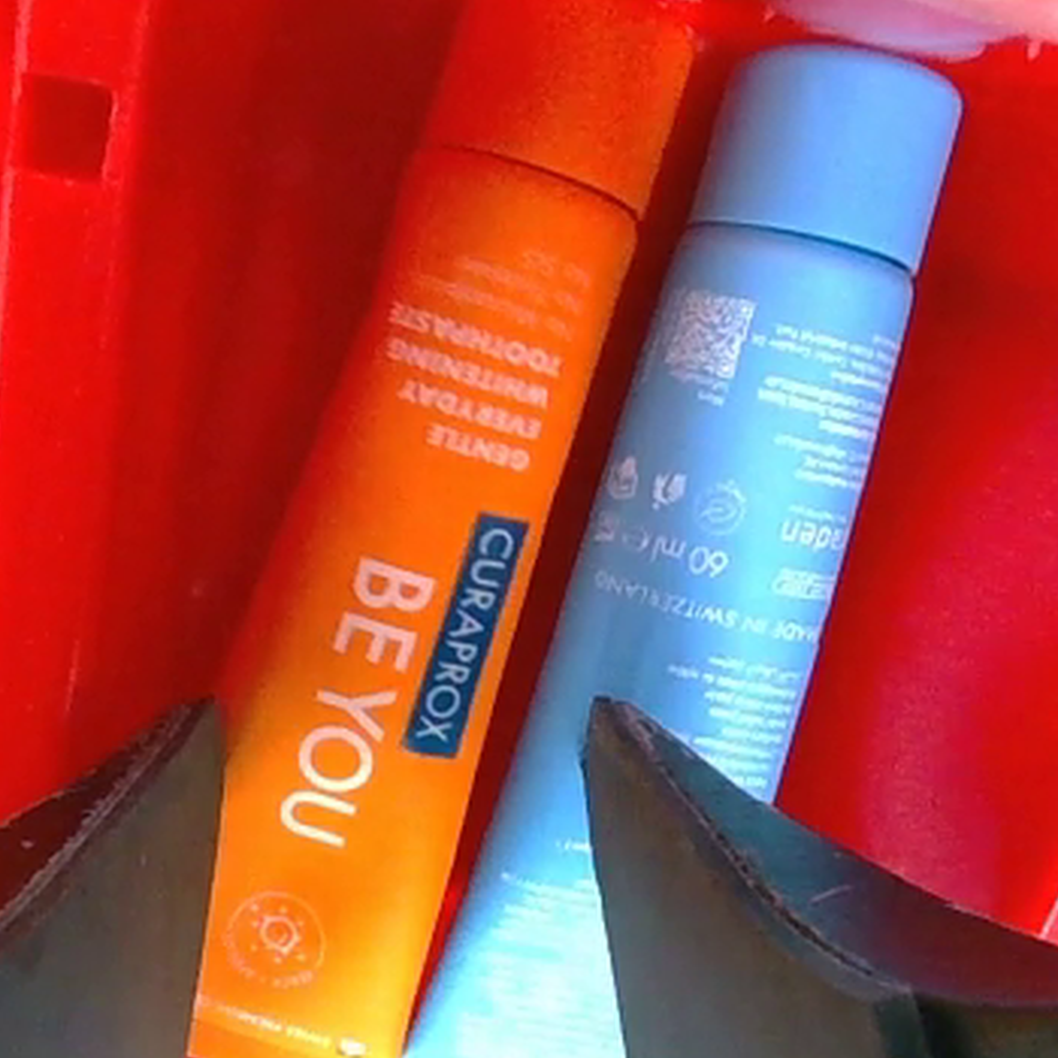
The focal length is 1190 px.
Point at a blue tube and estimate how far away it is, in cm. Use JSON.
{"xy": [714, 545], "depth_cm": 14.8}
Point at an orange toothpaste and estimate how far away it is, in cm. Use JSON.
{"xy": [373, 645], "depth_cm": 14.4}
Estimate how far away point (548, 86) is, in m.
0.13
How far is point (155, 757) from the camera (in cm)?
11.9
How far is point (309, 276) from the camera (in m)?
0.16
